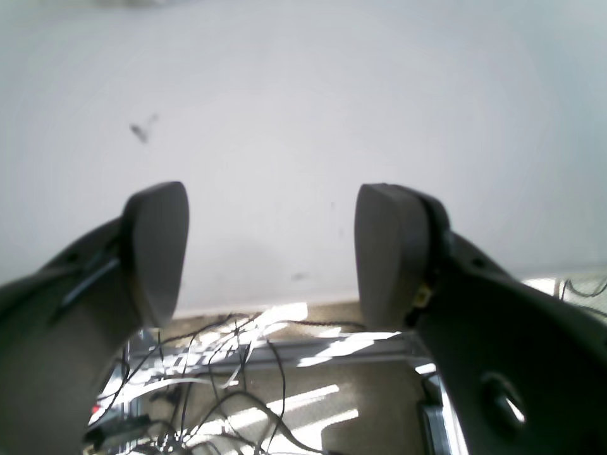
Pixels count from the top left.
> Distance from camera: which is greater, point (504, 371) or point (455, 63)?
point (455, 63)
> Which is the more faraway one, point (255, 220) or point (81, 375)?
point (255, 220)
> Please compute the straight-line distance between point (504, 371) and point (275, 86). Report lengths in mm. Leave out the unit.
160
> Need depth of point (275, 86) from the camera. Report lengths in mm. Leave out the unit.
180
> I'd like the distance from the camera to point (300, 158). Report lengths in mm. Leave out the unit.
171
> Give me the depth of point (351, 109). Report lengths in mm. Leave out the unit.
174
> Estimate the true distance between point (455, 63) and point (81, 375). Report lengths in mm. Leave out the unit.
193
